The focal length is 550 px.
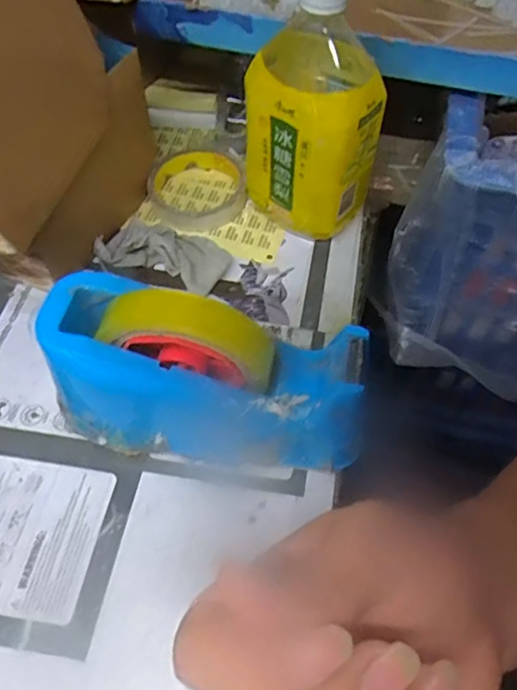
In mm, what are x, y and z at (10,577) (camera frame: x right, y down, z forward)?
(-146, 137, 339)

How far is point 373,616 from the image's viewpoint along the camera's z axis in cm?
16.2

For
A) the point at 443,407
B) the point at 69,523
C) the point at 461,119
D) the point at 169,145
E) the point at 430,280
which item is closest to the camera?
the point at 69,523

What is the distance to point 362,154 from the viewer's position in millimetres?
410

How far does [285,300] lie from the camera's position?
44.7 centimetres

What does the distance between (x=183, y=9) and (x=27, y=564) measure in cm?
41.1

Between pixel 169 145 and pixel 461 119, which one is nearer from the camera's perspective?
pixel 461 119

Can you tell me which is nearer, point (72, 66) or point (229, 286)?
point (72, 66)

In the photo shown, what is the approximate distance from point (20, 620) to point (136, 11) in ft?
1.441

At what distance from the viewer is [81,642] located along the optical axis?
0.327 m

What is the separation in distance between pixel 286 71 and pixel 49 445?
34.1cm

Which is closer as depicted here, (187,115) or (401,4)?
(401,4)

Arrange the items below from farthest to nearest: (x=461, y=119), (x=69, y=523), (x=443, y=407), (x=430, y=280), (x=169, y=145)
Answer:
(x=443, y=407), (x=169, y=145), (x=430, y=280), (x=461, y=119), (x=69, y=523)

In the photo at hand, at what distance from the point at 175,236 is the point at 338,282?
0.143 metres

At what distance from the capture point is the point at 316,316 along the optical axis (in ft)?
1.449

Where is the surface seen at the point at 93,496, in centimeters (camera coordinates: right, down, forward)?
(-10.5, 9.6, 36.2)

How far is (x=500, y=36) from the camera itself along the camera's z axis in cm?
45.5

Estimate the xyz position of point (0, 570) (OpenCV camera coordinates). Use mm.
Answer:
(-153, 133, 341)

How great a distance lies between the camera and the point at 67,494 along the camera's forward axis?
361mm

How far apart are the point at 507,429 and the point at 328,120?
539 mm

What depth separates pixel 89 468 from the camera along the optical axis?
370 mm

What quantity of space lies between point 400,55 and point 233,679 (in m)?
0.422

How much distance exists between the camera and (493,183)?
37.7 cm
